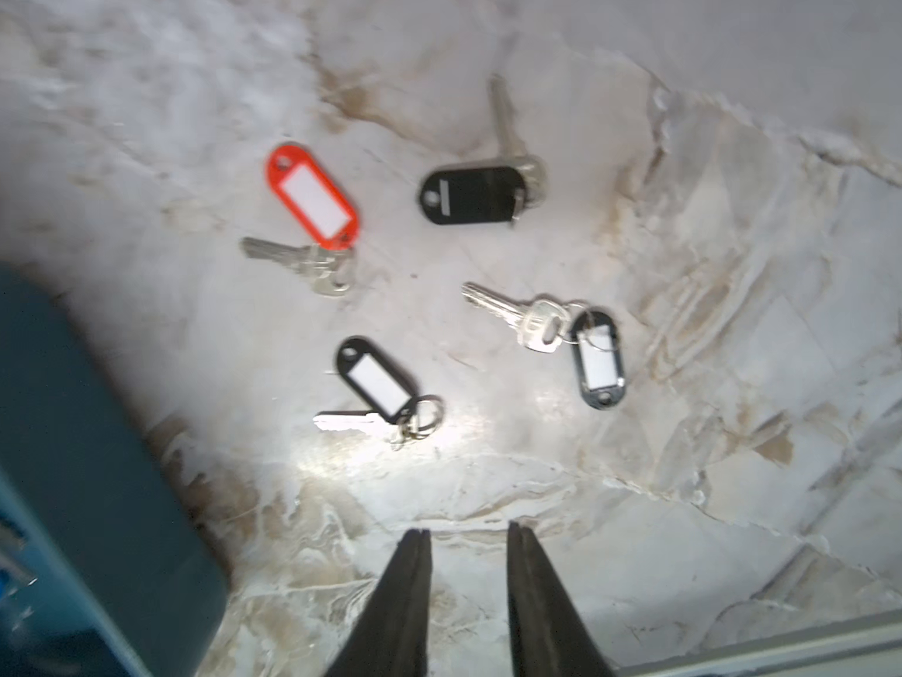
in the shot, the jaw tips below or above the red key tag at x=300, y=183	below
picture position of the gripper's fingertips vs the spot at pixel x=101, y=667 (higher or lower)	higher
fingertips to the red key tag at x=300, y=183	left 7.7 cm, up 6.2 cm, forward 11.9 cm
